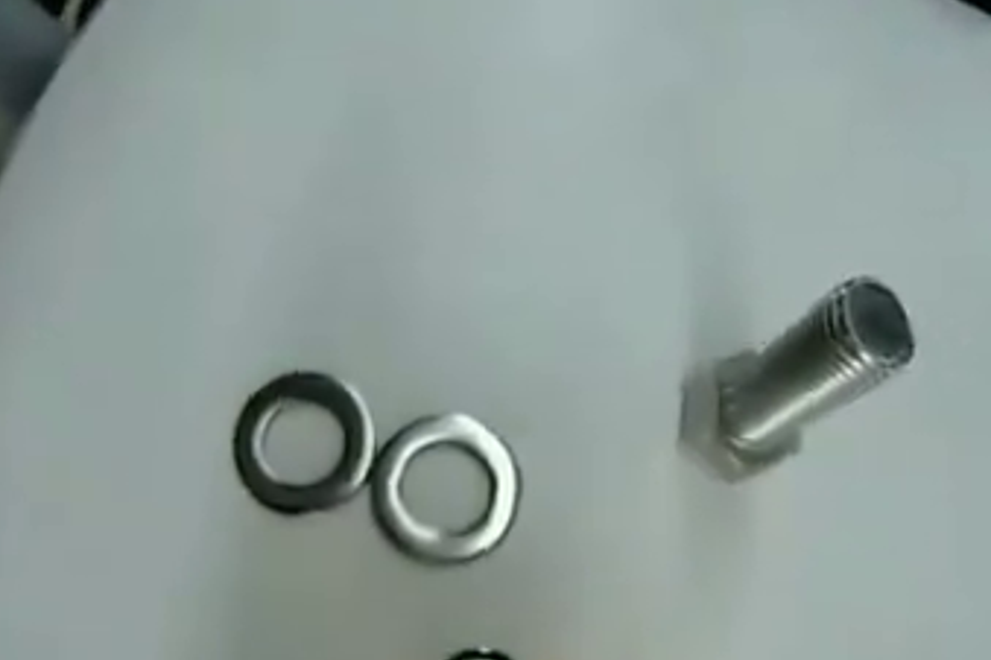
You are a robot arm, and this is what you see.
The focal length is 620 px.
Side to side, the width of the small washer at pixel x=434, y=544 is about 3.4 centimeters.
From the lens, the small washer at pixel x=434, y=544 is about 13.9 centimeters away.
